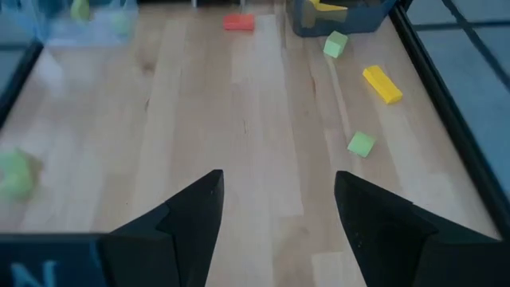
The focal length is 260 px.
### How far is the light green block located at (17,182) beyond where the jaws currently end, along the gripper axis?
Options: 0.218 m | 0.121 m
0.218 m

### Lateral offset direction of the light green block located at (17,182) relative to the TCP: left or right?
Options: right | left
left

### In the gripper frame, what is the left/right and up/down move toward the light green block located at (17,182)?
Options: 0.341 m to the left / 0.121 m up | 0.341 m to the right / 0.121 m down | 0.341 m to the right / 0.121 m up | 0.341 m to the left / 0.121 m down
0.341 m to the left / 0.121 m down

